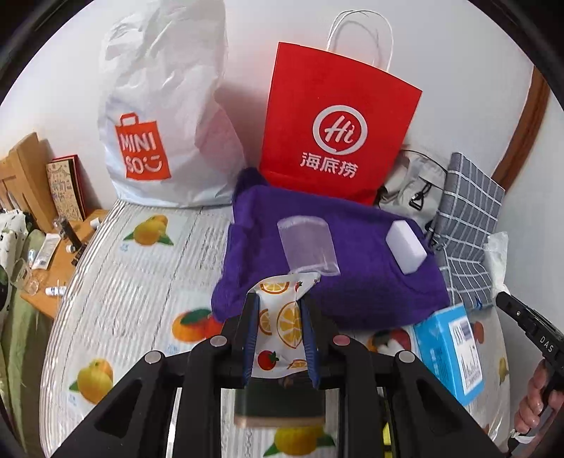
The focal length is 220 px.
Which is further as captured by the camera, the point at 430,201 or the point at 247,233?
the point at 430,201

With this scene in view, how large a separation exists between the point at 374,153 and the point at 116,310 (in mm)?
448

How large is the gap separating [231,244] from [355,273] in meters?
0.19

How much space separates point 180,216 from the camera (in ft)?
1.07

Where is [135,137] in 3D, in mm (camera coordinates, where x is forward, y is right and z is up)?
(203, -178, 134)

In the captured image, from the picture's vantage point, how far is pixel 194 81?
17.4 centimetres

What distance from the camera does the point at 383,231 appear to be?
0.38 meters

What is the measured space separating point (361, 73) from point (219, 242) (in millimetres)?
325

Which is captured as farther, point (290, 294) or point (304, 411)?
point (304, 411)

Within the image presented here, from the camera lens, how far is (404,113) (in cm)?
25.0

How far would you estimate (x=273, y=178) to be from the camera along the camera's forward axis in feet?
1.21

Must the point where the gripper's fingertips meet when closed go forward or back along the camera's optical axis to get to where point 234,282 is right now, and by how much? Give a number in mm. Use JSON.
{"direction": "forward", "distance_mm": 101}

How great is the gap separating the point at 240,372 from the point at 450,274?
15.91 inches

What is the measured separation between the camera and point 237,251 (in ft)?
0.87

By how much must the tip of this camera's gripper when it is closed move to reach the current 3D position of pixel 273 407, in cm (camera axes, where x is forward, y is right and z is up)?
(1.0, -0.4, -9.9)

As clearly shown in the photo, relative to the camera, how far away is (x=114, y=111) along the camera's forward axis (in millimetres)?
173

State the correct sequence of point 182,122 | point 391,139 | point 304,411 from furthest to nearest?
point 391,139 > point 182,122 > point 304,411

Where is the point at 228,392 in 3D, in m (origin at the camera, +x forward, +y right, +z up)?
(0.189, -0.053, -0.159)

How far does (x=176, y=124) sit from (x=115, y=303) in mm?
236

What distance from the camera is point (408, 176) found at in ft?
1.17

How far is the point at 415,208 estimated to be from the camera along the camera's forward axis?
1.221ft

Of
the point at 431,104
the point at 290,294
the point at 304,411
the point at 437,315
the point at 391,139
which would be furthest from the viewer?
the point at 431,104

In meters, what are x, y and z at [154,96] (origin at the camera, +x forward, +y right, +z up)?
(0.168, -0.138, 0.165)

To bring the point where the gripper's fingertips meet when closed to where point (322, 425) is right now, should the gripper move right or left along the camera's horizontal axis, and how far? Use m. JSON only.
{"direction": "right", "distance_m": 0.037}

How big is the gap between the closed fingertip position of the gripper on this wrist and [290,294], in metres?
0.02

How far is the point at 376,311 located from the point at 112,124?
1.394 feet

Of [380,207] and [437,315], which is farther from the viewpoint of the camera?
[380,207]
